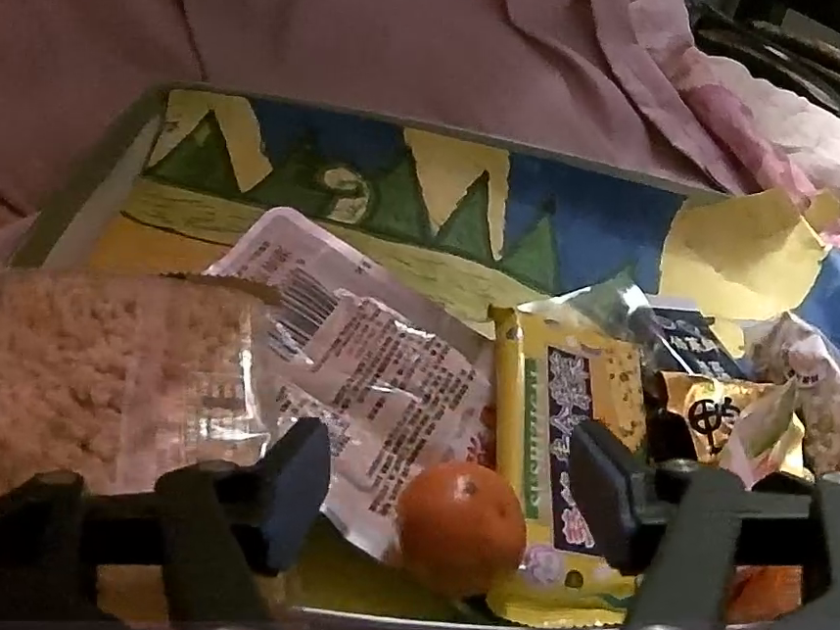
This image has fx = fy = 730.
Q: Express, in the camera's frame, the shift needed to bring the small orange @ (457, 513) to the location of the yellow biscuit pack @ (561, 372): left/right, up/down, forward/back.
A: Right 3.3 centimetres, up 2.4 centimetres, forward 6.3 centimetres.
Q: Given a maximum jaw aperture of 6 centimetres, is the small orange @ (457, 513) too wide to be grasped between the jaws?
A: No.
